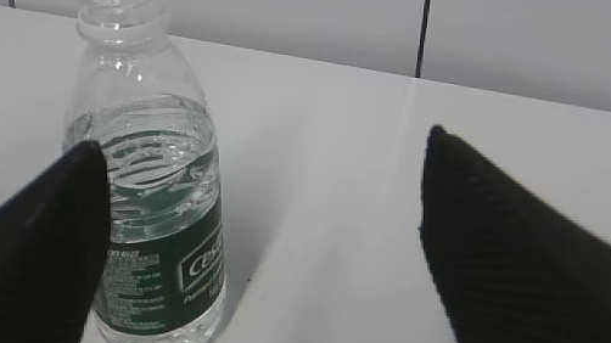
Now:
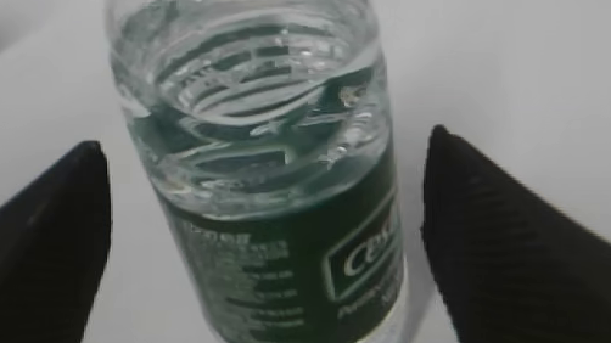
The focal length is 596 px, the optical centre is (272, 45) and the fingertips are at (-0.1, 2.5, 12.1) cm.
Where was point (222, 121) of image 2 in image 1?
[124, 186]
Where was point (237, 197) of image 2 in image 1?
[132, 229]
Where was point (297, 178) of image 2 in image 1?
[165, 218]
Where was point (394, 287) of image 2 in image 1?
[218, 286]
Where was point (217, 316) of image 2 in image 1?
[110, 308]
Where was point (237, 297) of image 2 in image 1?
[126, 292]
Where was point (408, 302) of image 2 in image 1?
[226, 296]
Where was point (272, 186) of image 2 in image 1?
[150, 223]
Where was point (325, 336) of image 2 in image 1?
[175, 316]
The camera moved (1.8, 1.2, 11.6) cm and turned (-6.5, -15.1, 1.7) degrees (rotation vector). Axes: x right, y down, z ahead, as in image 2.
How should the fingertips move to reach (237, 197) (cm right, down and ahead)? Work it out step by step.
In image 1: (132, 229)
Lens distortion: small
Without the rotation = (132, 229) rotated by (6.5, 15.1, -1.7) degrees = (298, 155)
Parallax in x = 298 - 237 = 61 px
Pixels from centre = 298 - 272 = 26 px
Depth = (focal length · move right - pixels from centre · move ahead) / parallax = (596 · 1.8 - 26 · 11.6) / 61 = (1072.8 - 301.6) / 61 = 771.2 / 61 = 12.6 cm
Right of the camera = (x - centre x) · depth / focal length = (237 - 272) · 12.6 / 596 = -0.7 cm
Down from the camera = (y - centre y) · depth / focal length = (197 - 45) · 12.6 / 596 = 3.2 cm
Offset = (right, down, depth) - fingertips = (-0.7, 3.2, 12.6) - (-0.1, 2.5, 12.1) = (-0.6, 0.7, 0.5) cm
If I closed now, would that point be between the fingertips? yes
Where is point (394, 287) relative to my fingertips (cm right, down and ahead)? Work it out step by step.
In image 1: (218, 286)
Lens distortion: small
Without the rotation = (218, 286) rotated by (6.5, 15.1, -1.7) degrees = (382, 212)
Parallax in y = 212 - 287 = -75 px
Pixels from centre = 212 - 45 = 167 px
Depth = (focal length · move down - pixels from centre · move ahead) / parallax = (596 · 1.2 - 167 · 11.6) / (-75) = (715.2 - 1937.2) / (-75) = -1222 / (-75) = 16.3 cm
Right of the camera = (x - centre x) · depth / focal length = (394 - 272) · 16.3 / 596 = 3.3 cm
Down from the camera = (y - centre y) · depth / focal length = (287 - 45) · 16.3 / 596 = 6.6 cm
Offset = (right, down, depth) - fingertips = (3.3, 6.6, 16.3) - (-0.1, 2.5, 12.1) = (3.4, 4.1, 4.2) cm
If I closed now, would that point be between the fingertips? no
